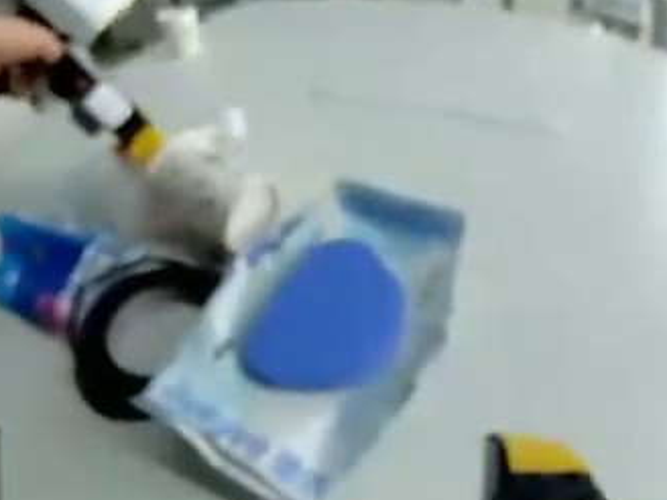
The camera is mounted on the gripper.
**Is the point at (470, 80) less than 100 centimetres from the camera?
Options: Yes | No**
Yes

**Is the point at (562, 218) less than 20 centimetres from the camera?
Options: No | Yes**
No

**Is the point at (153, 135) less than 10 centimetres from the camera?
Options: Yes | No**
No

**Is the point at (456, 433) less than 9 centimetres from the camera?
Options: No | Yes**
No

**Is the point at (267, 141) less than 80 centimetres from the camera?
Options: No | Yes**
Yes

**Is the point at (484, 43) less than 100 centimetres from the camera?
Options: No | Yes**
Yes

